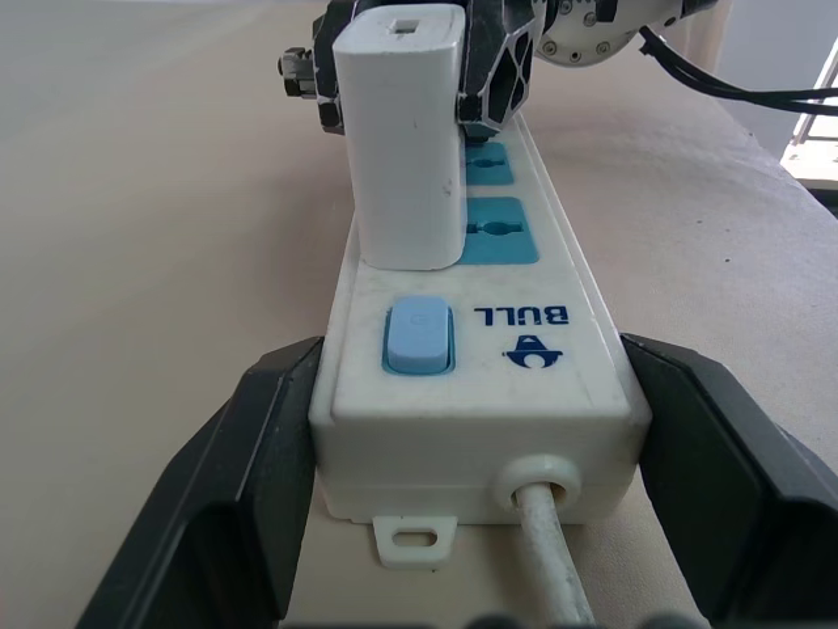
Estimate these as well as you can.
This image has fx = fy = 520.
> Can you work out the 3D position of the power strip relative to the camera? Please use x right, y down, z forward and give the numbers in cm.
(1.9, 1.4, 8.5)
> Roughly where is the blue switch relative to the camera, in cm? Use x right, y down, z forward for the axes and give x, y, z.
(0.0, 0.4, 9.3)
